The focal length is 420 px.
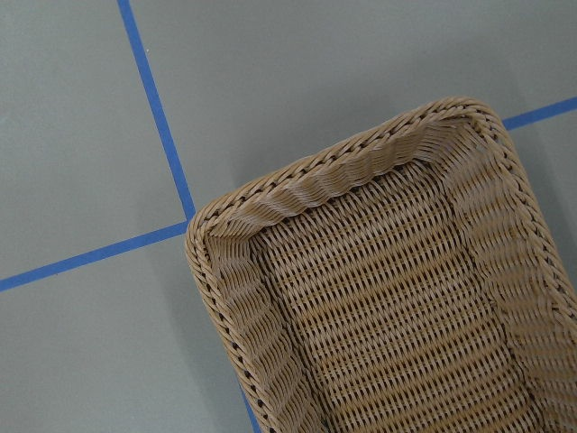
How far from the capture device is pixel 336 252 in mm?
352

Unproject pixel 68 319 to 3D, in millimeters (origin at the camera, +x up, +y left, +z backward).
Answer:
(-92, 199, -378)

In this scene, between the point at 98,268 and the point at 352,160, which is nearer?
the point at 352,160

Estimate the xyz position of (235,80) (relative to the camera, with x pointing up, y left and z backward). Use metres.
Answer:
(0.121, 0.046, -0.368)

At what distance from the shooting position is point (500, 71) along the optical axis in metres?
0.360

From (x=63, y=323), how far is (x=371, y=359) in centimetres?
27.6

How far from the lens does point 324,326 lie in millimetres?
354

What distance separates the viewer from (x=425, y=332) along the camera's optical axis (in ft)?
1.144

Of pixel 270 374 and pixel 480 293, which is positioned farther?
pixel 480 293

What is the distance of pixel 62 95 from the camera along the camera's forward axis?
14.73 inches

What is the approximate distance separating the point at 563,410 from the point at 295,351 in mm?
213

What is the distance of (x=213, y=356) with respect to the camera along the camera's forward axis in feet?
1.222

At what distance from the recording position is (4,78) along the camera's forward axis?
37.5cm

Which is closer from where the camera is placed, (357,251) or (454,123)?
(454,123)

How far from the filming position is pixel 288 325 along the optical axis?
14.00 inches

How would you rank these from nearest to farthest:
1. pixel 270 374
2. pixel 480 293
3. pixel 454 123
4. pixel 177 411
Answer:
pixel 454 123, pixel 270 374, pixel 480 293, pixel 177 411

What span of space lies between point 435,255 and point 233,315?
0.172 m

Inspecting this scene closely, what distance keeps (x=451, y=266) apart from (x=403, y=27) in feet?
0.685

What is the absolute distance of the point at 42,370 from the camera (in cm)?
37.9

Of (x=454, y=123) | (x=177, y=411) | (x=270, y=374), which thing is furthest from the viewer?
(x=177, y=411)

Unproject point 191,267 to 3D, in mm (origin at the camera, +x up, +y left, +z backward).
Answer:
(-36, 70, -303)

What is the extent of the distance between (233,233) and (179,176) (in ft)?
0.277

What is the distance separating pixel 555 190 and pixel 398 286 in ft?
0.524
